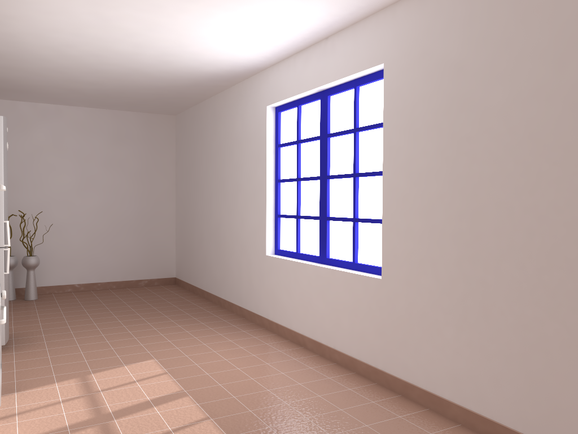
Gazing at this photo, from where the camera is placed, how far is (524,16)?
2.41m

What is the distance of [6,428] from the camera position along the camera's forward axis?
106 inches

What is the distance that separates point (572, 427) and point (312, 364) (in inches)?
74.4

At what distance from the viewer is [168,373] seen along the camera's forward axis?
355cm

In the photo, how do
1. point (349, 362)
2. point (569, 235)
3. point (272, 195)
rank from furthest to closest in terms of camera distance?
point (272, 195)
point (349, 362)
point (569, 235)

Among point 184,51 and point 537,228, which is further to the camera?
point 184,51

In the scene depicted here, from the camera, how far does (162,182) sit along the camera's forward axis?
289 inches

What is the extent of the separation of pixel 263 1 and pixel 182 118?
4139 mm

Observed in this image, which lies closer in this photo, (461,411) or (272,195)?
(461,411)

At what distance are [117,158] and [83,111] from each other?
2.47 ft

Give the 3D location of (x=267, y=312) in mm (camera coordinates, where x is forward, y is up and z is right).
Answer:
(4838, -925, -210)

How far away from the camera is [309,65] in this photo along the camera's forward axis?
13.5 feet

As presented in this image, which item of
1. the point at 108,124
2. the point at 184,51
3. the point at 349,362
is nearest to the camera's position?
the point at 349,362

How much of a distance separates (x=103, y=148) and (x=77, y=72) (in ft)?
6.83

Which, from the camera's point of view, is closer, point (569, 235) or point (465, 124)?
point (569, 235)

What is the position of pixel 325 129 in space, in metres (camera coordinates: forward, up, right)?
(4.10, 0.71, 0.30)

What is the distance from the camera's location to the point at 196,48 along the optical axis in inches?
164

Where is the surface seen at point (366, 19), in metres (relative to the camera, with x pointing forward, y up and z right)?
(3.47, 1.37, 0.53)

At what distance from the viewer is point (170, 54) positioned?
14.3ft

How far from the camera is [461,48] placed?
2747mm

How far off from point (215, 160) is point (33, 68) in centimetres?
211

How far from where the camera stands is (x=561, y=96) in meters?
2.25

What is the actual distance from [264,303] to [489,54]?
123 inches
